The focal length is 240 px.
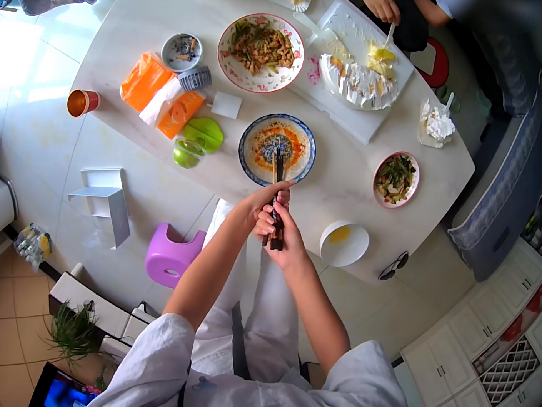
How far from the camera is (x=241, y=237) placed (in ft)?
1.310

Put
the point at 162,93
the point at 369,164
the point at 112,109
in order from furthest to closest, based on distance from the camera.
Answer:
the point at 369,164, the point at 112,109, the point at 162,93

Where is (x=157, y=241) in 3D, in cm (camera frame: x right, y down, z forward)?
(-54.2, 18.9, 103.2)

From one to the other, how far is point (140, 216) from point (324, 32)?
118.0 centimetres

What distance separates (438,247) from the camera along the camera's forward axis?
132.6 cm

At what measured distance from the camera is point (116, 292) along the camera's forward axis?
126.1 cm

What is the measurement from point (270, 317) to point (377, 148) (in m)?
0.536

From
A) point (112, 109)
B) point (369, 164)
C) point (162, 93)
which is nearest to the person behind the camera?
point (162, 93)

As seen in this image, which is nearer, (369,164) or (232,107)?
(232,107)

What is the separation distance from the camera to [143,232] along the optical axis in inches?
45.41

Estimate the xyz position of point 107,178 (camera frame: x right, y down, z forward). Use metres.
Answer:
(-0.811, -0.115, 0.972)

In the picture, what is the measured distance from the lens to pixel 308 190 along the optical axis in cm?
63.7

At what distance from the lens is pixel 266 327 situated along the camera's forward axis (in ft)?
1.740

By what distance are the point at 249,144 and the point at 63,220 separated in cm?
134.9

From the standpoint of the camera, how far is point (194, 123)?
524 millimetres

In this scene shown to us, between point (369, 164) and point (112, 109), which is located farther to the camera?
point (369, 164)

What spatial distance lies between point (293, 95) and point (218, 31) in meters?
0.240

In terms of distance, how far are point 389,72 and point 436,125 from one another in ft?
0.686

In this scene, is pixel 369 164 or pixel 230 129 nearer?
pixel 230 129

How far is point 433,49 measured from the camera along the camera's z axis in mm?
661

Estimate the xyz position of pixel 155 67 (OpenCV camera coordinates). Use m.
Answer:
(-0.253, -0.300, 0.414)

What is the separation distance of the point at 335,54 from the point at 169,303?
1.964 ft

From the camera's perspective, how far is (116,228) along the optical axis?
3.047 ft
